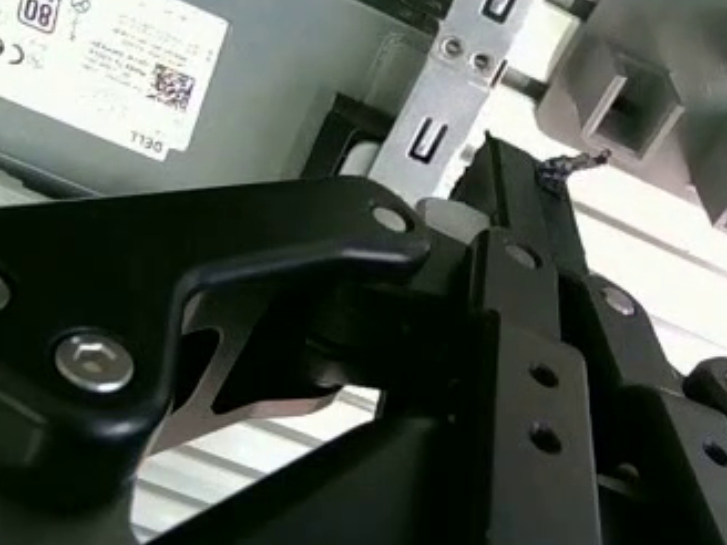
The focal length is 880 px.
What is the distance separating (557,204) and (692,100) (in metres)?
0.24

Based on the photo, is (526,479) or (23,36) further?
(23,36)

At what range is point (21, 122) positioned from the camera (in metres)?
0.23

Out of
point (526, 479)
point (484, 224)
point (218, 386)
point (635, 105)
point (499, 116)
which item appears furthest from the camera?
point (499, 116)

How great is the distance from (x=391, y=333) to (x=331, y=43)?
0.380 feet

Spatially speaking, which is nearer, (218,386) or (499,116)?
(218,386)

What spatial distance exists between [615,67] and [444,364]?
0.24 m

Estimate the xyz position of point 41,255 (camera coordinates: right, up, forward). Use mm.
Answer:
(-30, 2, 85)

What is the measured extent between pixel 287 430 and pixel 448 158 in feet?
1.03

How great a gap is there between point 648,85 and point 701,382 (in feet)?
0.85

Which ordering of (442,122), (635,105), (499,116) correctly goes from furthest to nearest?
(499,116) → (635,105) → (442,122)

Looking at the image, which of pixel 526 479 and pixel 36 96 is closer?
pixel 526 479

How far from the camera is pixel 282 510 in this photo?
7.4cm

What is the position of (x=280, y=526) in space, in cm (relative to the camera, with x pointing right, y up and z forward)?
(-0.7, -2.0, 7.2)

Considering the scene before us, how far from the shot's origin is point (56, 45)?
0.21 metres

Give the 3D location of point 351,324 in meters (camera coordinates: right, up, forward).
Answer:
(-0.001, -0.006, 0.109)

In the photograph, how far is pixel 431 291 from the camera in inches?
4.36

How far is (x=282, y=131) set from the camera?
0.724 ft

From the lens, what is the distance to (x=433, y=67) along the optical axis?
191 mm

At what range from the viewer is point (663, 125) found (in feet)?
1.06

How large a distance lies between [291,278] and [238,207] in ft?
0.04

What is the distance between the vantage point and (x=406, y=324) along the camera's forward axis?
109mm

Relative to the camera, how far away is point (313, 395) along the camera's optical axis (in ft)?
0.36
